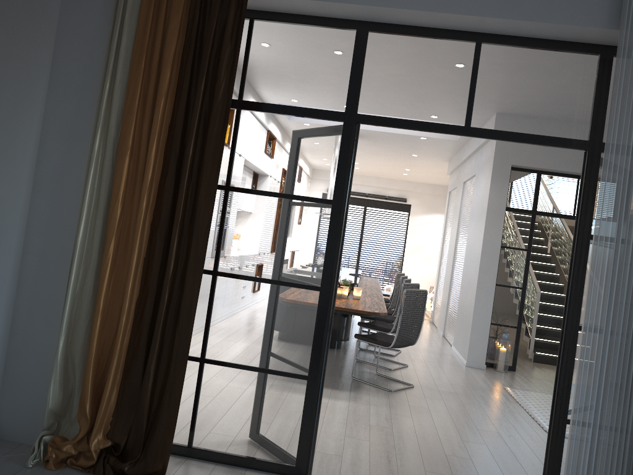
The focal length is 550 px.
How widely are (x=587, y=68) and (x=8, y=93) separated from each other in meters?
3.17

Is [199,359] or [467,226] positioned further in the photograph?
[467,226]

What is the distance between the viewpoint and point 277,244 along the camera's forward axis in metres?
3.25

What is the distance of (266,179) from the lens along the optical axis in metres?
3.27

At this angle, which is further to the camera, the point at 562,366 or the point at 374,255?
the point at 374,255

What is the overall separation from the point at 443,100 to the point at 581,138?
80 centimetres

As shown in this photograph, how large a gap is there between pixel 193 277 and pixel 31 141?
1253 mm

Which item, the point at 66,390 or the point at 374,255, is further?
the point at 374,255

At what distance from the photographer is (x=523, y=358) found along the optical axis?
842cm

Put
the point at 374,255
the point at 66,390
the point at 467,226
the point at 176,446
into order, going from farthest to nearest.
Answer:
the point at 374,255 > the point at 467,226 > the point at 176,446 > the point at 66,390

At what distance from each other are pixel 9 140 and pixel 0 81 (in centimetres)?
31

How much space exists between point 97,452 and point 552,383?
5.77 meters

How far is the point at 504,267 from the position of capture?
24.1 ft

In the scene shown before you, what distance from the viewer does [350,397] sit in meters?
4.96

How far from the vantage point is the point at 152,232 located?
3.02 metres

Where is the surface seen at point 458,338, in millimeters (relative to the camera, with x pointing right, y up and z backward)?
(2069, -1674, -7991)

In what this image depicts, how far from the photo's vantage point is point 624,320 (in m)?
2.81

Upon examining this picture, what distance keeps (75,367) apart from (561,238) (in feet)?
31.3

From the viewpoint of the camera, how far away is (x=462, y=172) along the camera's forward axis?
32.3ft

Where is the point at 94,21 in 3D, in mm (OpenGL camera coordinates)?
(-1287, 1168, -3183)

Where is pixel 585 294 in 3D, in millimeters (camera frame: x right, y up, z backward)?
(1505, -397, -3071)

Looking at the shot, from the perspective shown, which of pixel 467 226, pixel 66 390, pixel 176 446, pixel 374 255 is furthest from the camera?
pixel 374 255

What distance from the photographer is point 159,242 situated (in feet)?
9.76
